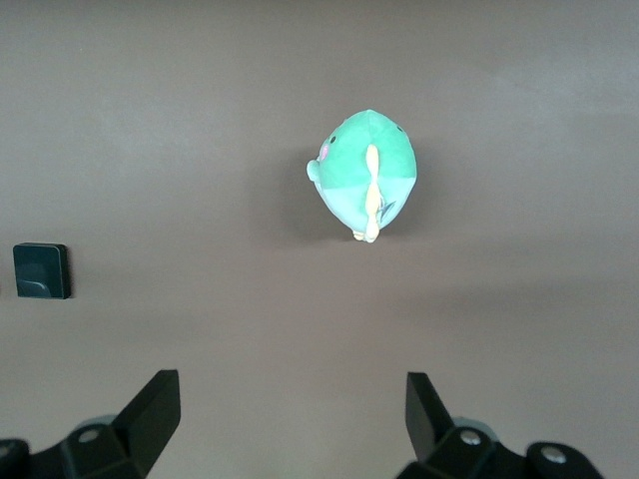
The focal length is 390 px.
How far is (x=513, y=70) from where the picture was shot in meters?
0.524

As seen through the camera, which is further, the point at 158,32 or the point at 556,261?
the point at 556,261

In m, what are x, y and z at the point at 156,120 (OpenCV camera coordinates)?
(-0.238, -0.173, 0.550)

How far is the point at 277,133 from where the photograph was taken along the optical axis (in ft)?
1.800

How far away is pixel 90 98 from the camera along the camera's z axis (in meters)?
0.547

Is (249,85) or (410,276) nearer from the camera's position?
(249,85)

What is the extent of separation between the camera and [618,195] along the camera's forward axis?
1.803 feet

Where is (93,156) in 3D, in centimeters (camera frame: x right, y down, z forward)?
(-33.6, -12.5, 56.2)

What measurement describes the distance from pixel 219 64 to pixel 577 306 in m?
0.635

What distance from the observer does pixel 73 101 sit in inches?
21.61

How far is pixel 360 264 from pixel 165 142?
337 millimetres

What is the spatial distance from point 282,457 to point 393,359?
0.255 m

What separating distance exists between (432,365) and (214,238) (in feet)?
1.286

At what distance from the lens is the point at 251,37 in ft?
1.727

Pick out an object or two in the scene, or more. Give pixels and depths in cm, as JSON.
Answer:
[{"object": "phone", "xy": [40, 270], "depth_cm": 58.3}]

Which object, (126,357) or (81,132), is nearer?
(81,132)

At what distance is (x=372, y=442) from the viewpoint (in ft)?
2.079

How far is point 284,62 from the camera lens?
0.531m
